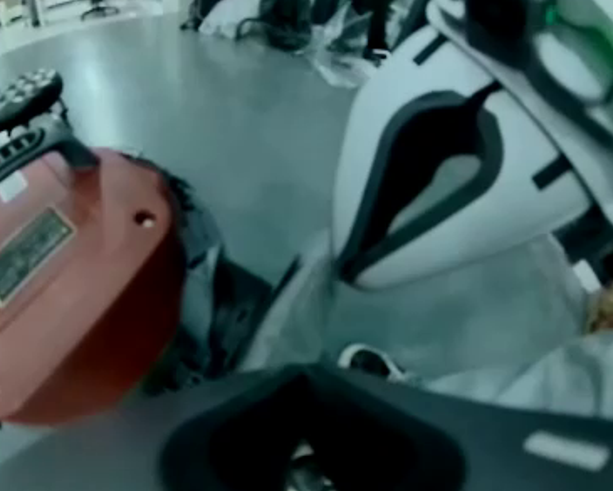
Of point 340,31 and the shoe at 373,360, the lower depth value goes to the shoe at 373,360.
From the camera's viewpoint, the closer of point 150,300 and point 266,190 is point 150,300.
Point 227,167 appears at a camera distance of 77.9 centimeters.
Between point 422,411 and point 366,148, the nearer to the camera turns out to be point 422,411.
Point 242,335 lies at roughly 13.5 centimeters from the camera.
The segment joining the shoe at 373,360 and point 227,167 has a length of 69.0 centimeters.
